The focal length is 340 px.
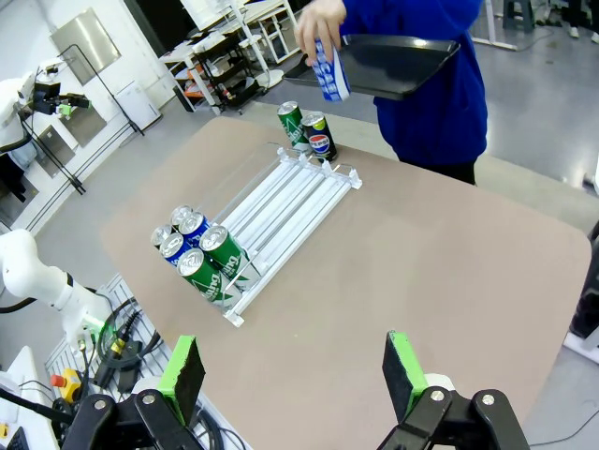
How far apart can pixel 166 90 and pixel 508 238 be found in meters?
4.575

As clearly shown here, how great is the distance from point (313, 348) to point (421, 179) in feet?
1.262

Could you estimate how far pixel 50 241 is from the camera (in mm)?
3178

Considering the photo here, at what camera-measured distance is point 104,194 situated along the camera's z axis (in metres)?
3.213

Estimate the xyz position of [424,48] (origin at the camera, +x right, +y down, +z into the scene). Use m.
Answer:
(0.253, -0.376, 0.590)

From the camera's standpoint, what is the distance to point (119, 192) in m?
3.076

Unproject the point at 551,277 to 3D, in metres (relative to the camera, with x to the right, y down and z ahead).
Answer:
(0.397, 0.069, 0.430)

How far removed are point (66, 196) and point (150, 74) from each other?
6.282ft

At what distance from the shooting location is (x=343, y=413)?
43.3 centimetres

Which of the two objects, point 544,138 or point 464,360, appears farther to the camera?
point 544,138

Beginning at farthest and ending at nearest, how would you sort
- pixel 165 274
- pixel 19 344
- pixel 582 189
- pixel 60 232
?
pixel 60 232 → pixel 19 344 → pixel 582 189 → pixel 165 274

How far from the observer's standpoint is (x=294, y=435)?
43.5 centimetres

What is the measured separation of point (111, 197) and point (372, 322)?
3.311 meters

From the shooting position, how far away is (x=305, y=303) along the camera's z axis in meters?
0.569

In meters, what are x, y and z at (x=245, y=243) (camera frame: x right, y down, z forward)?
(-0.113, 0.021, 0.697)

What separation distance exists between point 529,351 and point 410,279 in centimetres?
22.3

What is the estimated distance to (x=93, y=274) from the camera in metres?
2.421

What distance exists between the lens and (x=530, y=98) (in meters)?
1.887

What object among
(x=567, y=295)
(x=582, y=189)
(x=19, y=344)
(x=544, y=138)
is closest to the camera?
(x=567, y=295)

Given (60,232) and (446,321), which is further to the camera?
(60,232)

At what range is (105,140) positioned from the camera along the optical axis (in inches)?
147.50

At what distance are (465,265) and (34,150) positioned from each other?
441.5cm

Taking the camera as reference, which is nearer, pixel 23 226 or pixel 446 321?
pixel 446 321
